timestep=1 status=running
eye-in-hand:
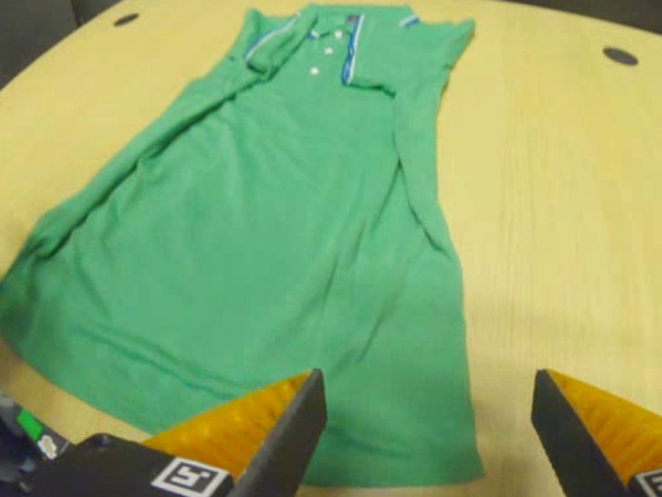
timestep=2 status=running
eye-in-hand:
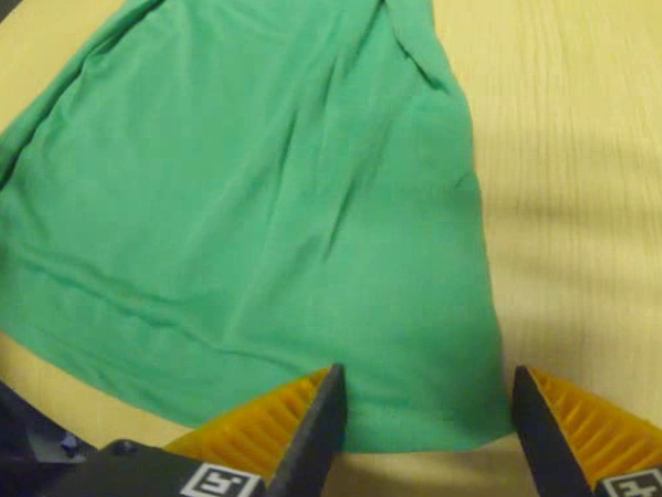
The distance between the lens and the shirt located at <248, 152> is 20 centimeters.
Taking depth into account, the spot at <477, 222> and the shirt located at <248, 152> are 11 centimeters apart.
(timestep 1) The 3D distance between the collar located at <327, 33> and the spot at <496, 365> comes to 47 centimeters.
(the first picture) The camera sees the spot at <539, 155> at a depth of 32 centimeters.
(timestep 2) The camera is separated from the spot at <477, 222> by 16 centimeters.
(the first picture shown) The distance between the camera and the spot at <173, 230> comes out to 31 centimeters.
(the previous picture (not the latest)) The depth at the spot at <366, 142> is 35 centimeters.
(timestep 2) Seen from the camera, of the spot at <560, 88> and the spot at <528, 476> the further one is the spot at <560, 88>.
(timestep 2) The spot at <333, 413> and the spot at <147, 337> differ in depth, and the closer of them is the spot at <333, 413>.
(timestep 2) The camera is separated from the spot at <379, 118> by 19 centimeters.
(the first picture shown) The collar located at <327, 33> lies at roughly 47 centimeters from the camera.
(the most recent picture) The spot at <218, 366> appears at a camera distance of 17 centimeters.
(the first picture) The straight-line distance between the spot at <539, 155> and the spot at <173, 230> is 31 centimeters.
